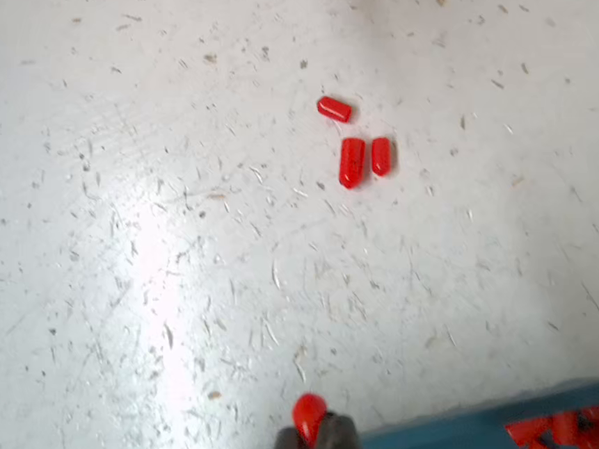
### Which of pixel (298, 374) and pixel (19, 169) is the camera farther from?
Comparing pixel (19, 169) and pixel (298, 374), the more distant object is pixel (19, 169).

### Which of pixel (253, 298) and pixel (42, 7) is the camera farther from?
Comparing pixel (42, 7) and pixel (253, 298), the more distant object is pixel (42, 7).

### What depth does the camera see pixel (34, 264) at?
The camera is separated from pixel (34, 264) by 26.2 centimetres.

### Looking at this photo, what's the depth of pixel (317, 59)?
Pixel (317, 59) is at a depth of 24.9 centimetres.

